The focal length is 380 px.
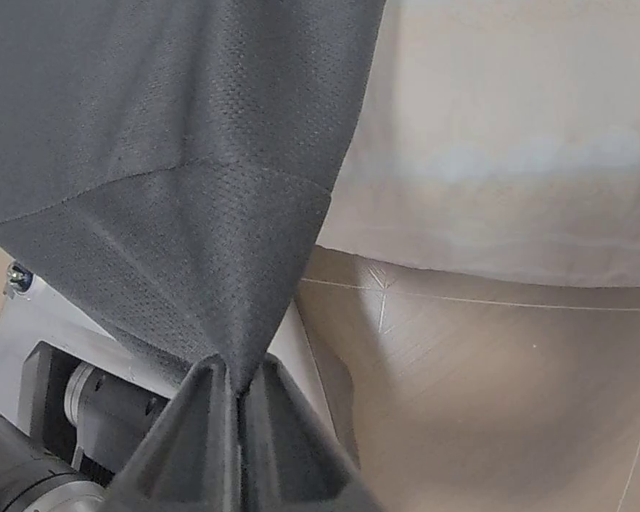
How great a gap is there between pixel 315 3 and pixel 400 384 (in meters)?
0.50

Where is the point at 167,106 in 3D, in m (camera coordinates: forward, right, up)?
(0.143, -0.064, 0.063)

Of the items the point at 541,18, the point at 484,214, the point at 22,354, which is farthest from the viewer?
the point at 22,354

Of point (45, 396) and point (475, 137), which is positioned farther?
point (45, 396)

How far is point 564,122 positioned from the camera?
0.12 meters

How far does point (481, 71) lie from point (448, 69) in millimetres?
12

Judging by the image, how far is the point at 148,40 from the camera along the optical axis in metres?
0.15

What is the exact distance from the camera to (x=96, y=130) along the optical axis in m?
0.16

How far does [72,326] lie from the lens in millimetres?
357

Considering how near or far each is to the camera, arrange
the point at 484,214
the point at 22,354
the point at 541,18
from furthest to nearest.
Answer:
1. the point at 22,354
2. the point at 484,214
3. the point at 541,18

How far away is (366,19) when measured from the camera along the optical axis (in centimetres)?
12.6

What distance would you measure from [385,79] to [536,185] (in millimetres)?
68

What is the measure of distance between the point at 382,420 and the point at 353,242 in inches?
15.77

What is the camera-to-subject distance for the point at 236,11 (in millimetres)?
127

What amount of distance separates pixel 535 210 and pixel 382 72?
0.08m

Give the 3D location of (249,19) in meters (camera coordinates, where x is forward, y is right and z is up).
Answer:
(0.128, -0.025, 0.093)

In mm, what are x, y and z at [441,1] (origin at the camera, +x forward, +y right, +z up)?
(126, 53, 95)

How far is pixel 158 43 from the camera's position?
14.8 cm

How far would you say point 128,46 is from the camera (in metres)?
0.16

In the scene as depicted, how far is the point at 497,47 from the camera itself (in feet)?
0.40

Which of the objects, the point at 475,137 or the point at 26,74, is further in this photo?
the point at 26,74

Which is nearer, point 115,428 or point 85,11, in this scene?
point 85,11

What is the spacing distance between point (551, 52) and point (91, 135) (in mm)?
209
